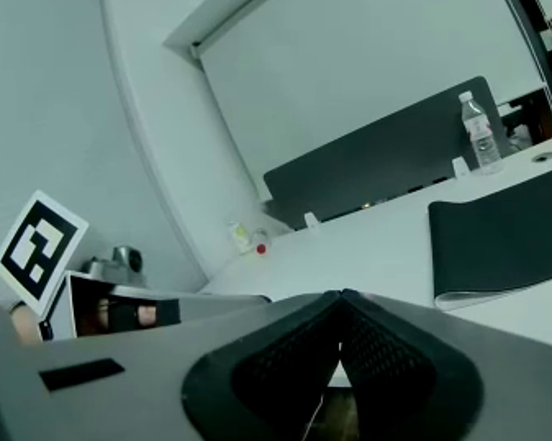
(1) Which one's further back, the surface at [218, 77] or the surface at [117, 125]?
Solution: The surface at [218, 77].
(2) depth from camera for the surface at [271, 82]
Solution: About 93.4cm.
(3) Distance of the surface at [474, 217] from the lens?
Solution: About 38.1cm.
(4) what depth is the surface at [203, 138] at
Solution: About 106.1cm.
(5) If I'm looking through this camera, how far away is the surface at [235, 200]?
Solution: About 111.7cm.
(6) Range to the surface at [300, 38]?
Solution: About 79.7cm.
